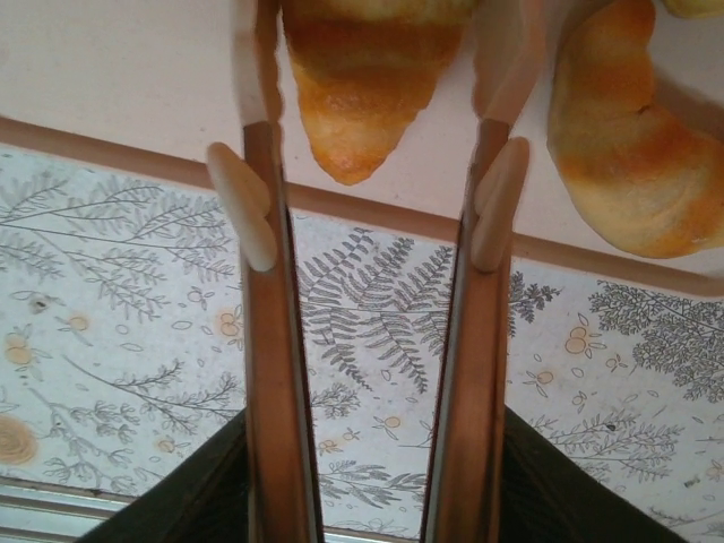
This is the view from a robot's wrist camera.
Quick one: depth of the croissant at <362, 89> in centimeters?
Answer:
It's 13.4 centimetres away.
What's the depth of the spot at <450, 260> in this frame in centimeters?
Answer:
The camera is 20.9 centimetres from the spot at <450, 260>.
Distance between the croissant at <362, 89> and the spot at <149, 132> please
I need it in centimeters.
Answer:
Close to 10.0 centimetres.
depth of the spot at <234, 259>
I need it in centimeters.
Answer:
It's roughly 20.9 centimetres from the lens.
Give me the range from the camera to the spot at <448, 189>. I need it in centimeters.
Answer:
I'd say 19.4 centimetres.
